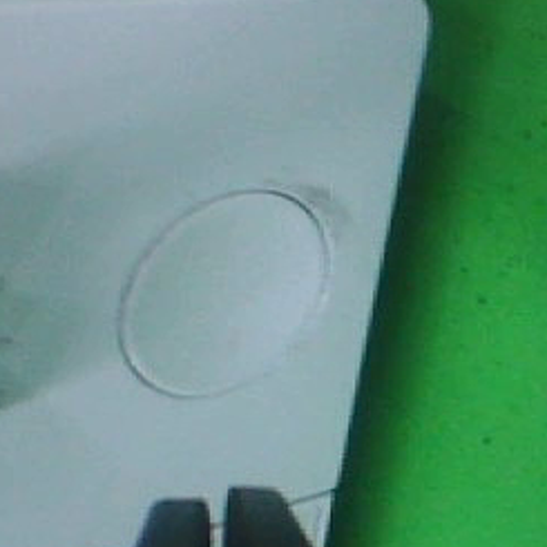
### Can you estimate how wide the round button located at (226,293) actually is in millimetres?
36mm

